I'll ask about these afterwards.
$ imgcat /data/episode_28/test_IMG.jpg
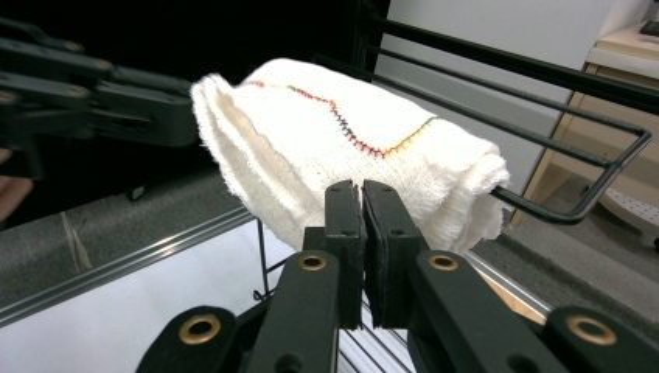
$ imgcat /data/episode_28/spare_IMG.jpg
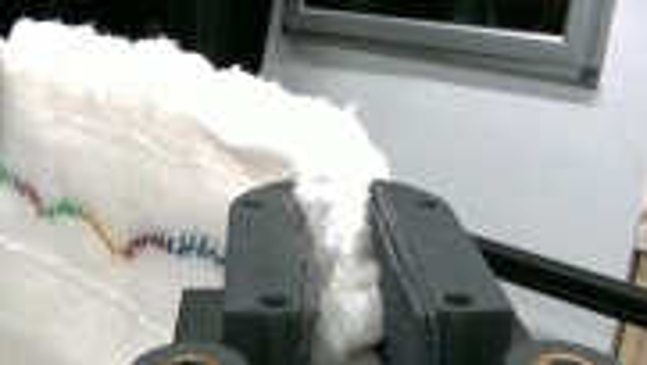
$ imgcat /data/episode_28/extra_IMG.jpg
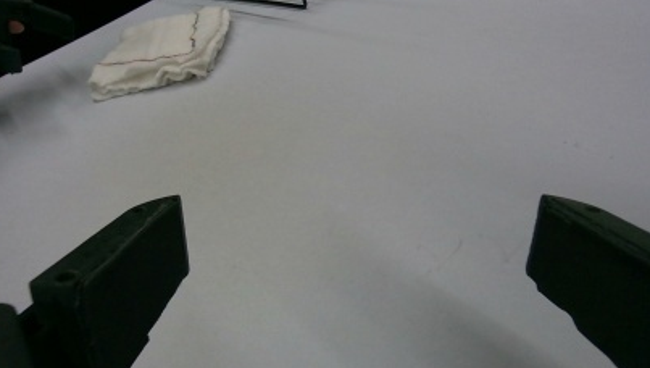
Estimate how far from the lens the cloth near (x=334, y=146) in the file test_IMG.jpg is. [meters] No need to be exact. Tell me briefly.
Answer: About 0.12 metres.
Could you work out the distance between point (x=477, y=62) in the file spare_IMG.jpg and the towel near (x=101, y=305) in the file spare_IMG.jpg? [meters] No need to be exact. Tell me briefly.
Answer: I'd say 1.23 metres.
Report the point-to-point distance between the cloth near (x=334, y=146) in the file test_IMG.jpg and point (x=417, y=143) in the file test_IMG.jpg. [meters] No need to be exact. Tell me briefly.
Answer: That's roughly 0.03 metres.
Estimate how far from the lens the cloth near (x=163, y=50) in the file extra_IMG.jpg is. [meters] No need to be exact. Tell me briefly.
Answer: I'd estimate 0.36 metres.
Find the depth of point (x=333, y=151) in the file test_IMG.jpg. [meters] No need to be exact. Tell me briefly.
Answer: Looks like 0.12 metres.
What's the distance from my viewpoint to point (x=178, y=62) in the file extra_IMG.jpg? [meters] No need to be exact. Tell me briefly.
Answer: The camera is 0.33 metres from point (x=178, y=62) in the file extra_IMG.jpg.
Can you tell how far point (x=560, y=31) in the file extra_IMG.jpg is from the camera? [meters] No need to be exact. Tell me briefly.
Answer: 0.23 metres, roughly.
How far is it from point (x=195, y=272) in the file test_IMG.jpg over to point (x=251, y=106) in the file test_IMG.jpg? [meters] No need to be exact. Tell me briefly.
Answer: I'd say 0.31 metres.
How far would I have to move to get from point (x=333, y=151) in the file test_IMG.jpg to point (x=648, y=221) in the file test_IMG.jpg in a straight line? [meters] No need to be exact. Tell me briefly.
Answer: Roughly 1.71 metres in a straight line.
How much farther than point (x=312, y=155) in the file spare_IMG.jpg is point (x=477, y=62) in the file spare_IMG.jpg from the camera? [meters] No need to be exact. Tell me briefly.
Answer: About 1.23 metres.
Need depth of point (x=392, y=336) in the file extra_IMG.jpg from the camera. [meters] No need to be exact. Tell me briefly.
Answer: The depth is 0.13 metres.
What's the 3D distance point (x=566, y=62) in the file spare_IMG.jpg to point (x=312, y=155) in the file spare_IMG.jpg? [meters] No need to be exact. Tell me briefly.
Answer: I get 1.20 metres.
